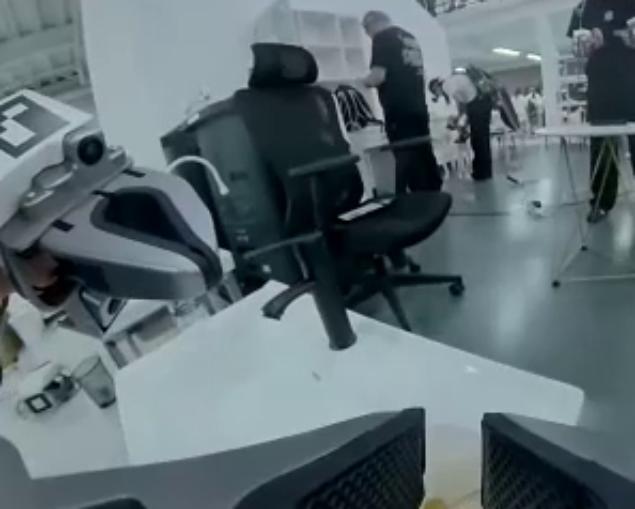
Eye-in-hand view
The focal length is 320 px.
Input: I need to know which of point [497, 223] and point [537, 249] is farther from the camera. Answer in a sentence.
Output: In this photo, of point [497, 223] and point [537, 249], the more distant one is point [497, 223].
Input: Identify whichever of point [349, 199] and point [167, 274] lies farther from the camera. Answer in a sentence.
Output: In terms of distance to the camera, between point [349, 199] and point [167, 274] the larger belongs to point [349, 199].
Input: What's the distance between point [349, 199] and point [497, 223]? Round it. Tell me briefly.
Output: The distance of point [349, 199] from point [497, 223] is about 4 feet.
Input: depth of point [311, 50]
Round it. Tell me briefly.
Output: The range from the camera to point [311, 50] is 8 feet.
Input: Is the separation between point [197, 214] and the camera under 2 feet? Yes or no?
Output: yes
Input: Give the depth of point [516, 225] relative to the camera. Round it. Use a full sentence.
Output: The distance between the camera and point [516, 225] comes out to 6 feet.
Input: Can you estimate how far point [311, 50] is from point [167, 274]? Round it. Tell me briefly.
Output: Point [167, 274] and point [311, 50] are 10 feet apart.
